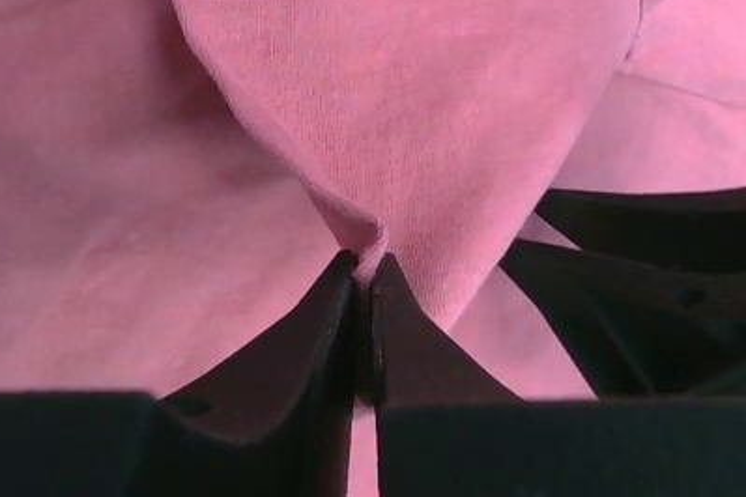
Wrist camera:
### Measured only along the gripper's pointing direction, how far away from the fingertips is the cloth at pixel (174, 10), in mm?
About 67 millimeters.

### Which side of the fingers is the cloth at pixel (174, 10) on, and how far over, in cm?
Approximately 4.8 centimeters to the left.

